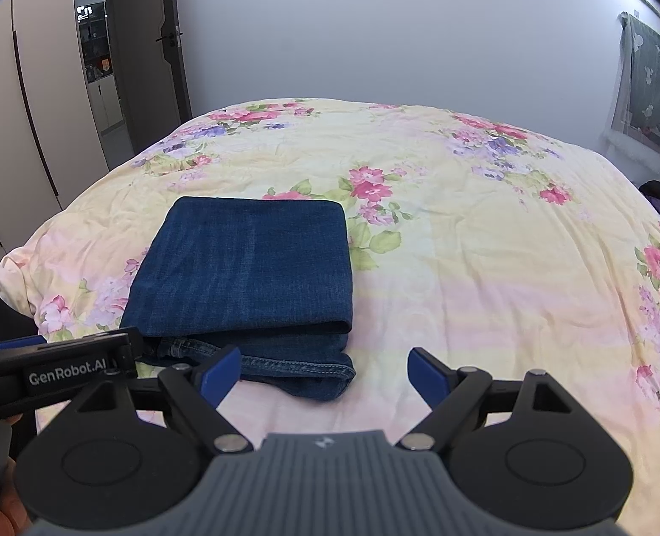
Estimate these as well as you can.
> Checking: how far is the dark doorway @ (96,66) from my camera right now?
It's about 238.4 cm away.
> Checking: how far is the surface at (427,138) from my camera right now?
It's about 77.3 cm away.
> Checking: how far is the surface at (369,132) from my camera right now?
It's about 78.1 cm away.
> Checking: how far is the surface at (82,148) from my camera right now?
It's about 120.8 cm away.
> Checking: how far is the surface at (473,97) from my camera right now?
It's about 172.4 cm away.
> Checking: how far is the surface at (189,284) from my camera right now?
It's about 28.3 cm away.
